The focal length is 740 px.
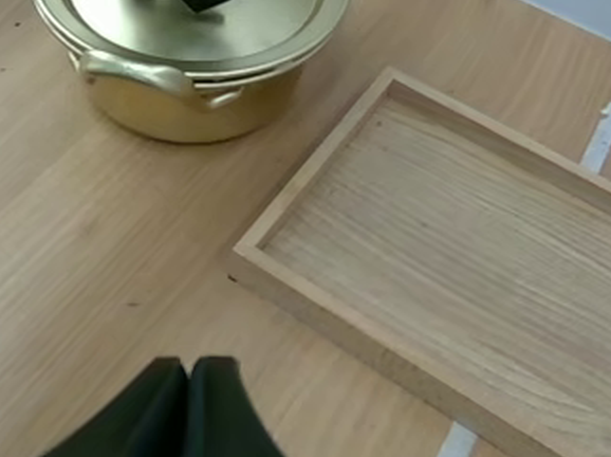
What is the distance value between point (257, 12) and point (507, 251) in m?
0.18

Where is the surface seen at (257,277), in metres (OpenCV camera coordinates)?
(-0.023, 0.023, 0.353)

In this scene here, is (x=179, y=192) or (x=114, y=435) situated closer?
(x=114, y=435)

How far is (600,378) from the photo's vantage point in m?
0.35

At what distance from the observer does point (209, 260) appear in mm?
369

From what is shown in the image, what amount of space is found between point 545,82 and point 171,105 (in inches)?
9.87

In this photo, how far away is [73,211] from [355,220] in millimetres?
146

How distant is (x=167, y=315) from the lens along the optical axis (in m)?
0.35

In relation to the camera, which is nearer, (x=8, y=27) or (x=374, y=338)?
(x=374, y=338)

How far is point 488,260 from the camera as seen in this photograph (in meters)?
0.38

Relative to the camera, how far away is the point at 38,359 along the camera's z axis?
328 millimetres

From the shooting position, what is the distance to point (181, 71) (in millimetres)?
336

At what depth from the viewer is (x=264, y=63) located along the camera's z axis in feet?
1.15

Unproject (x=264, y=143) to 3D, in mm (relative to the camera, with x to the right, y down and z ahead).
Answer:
(-23, -49, 416)

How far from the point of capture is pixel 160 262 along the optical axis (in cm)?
36.4

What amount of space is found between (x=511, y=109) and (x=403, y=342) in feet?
0.64

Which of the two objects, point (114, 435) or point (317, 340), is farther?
point (317, 340)

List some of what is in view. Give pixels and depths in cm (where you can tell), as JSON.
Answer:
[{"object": "tray", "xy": [536, 275], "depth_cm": 38.1}, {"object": "pot", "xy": [169, 99]}]
